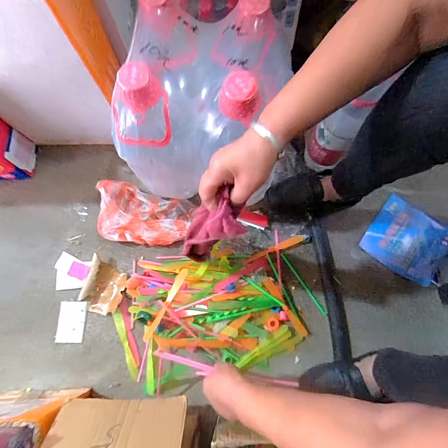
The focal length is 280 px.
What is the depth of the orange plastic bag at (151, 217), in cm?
68.7
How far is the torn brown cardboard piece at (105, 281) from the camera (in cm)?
67.0
